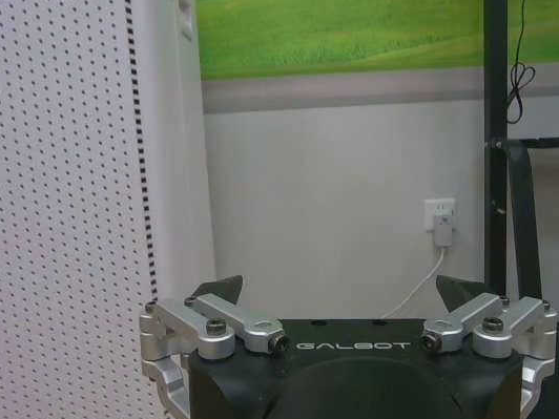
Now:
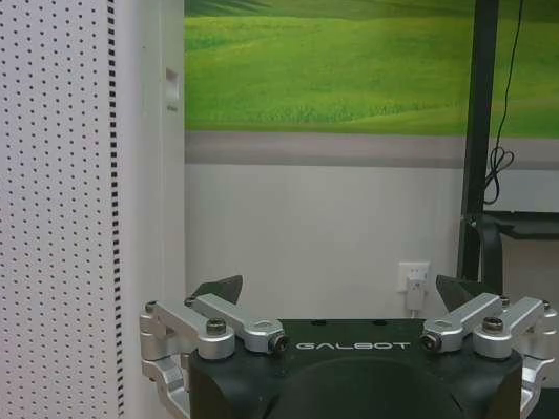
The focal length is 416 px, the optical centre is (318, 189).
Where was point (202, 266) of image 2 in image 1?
[226, 217]
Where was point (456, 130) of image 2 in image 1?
[473, 60]
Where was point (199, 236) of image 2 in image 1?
[221, 187]
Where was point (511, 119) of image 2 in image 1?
[528, 44]
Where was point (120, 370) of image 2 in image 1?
[154, 282]
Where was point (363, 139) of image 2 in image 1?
[378, 76]
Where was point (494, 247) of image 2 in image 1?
[522, 161]
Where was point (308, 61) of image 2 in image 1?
[317, 1]
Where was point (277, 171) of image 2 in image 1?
[295, 115]
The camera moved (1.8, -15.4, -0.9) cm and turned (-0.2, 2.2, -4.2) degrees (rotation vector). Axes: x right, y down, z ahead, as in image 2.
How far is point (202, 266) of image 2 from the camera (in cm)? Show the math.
Same point in image 1: (226, 217)
Lens distortion: small
Corrected for the turn = (226, 217) rotated by (0.2, -2.2, 4.2) degrees = (207, 208)
Shift in y = 208 − 266 = -58 px
Pixels from centre = 208 − 189 = 19 px
Depth = (focal length × move down − pixels from centre × move ahead) / shift = (416 × (-15.4) − 19 × (-0.9)) / (-58) = (-6406.4 − (-17.1)) / (-58) = -6389.3 / (-58) = 110.2 cm
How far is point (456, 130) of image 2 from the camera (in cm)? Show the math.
Same point in image 1: (473, 60)
Lens distortion: small
Corrected for the turn = (473, 60) rotated by (0.2, -2.2, 4.2) degrees = (464, 71)
Shift in y = 71 − 130 = -59 px
Pixels from centre = 71 − 189 = -118 px
Depth = (focal length × move down − pixels from centre × move ahead) / shift = (416 × (-15.4) − (-118) × (-0.9)) / (-59) = (-6406.4 − 106.2) / (-59) = -6512.6 / (-59) = 110.4 cm
